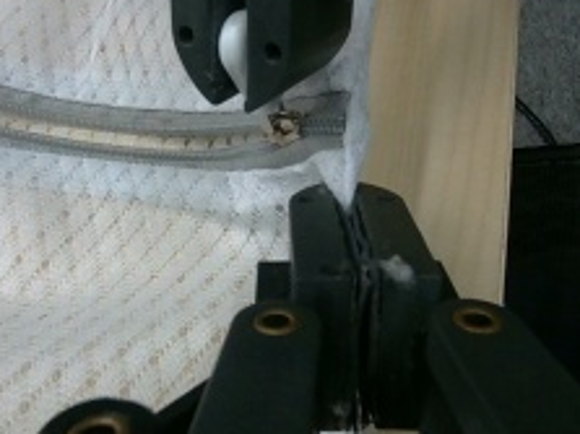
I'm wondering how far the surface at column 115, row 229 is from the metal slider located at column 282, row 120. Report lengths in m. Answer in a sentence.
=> The vector from the metal slider located at column 282, row 120 to the surface at column 115, row 229 has a length of 0.046 m.
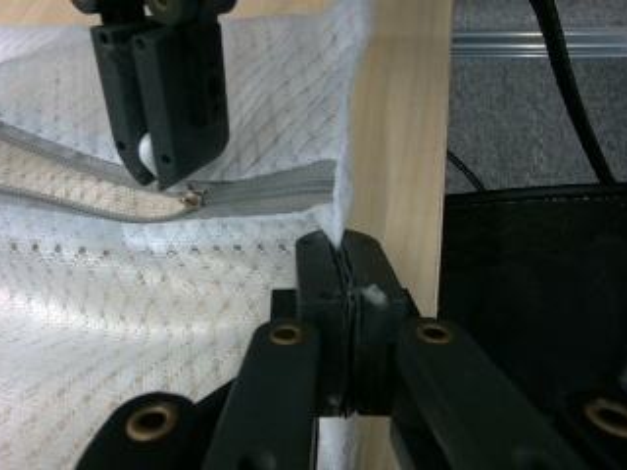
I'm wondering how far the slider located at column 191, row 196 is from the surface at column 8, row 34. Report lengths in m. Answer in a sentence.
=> The vector from the surface at column 8, row 34 to the slider located at column 191, row 196 has a length of 0.148 m.
